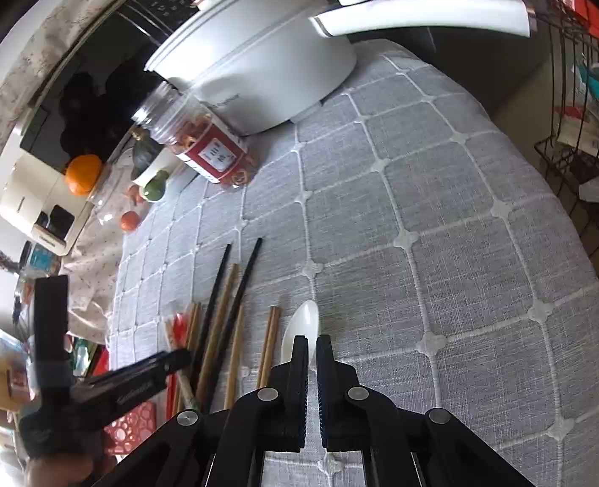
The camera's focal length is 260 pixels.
Out of the spot at pixel (167, 107) and the spot at pixel (425, 230), which is closer in? The spot at pixel (425, 230)
In three-dimensional space, how far apart are the spot at pixel (311, 250) and the spot at pixel (431, 221)? No need to be exact. Spell it out. Four inches
The spot at pixel (429, 313) is it farther from camera than the spot at pixel (311, 250)? No
What's the depth of the spot at pixel (431, 221) in this frame? No need to be exact. Spell it out. Six inches
Distance of the spot at pixel (149, 431) relative to the spot at pixel (167, 107)? No need to be exact. Spell it out. Fourteen inches
What's the distance to the spot at pixel (149, 431) from the camera position? No need to be exact. Spell it out. Eight inches
Check whether the distance from the camera to the spot at pixel (367, 223) is below 9.7 inches. Yes
